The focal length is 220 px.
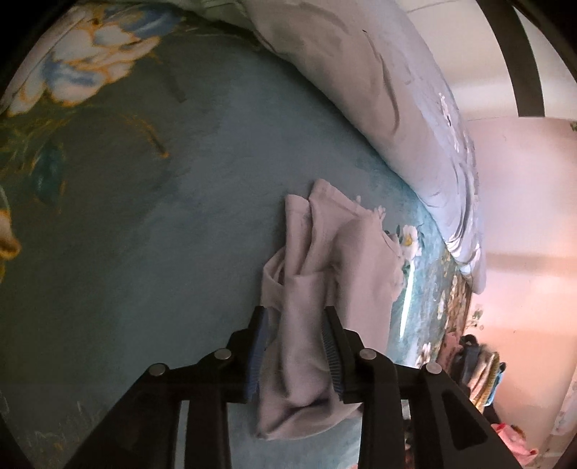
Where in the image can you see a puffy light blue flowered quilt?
[396,108]

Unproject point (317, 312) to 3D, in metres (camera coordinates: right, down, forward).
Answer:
(0.022, 0.050, 0.164)

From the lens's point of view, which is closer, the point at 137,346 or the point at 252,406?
the point at 137,346

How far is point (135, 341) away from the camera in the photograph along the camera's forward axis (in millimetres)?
109

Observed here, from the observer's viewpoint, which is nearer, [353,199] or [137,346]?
[137,346]

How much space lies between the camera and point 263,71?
0.509 ft

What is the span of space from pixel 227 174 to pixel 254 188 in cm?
2.4

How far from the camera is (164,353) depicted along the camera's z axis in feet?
0.401

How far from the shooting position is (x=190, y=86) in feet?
0.392

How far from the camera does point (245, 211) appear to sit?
15.8 centimetres

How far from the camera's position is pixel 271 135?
0.549 ft

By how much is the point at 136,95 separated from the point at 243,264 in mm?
151

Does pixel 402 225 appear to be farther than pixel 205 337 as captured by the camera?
Yes

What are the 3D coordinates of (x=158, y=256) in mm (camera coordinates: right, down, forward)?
(-82, 6, 121)

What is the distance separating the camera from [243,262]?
0.159 meters

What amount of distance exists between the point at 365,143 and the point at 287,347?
248 millimetres

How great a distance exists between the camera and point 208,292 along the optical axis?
0.468 ft

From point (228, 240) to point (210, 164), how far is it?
0.055m
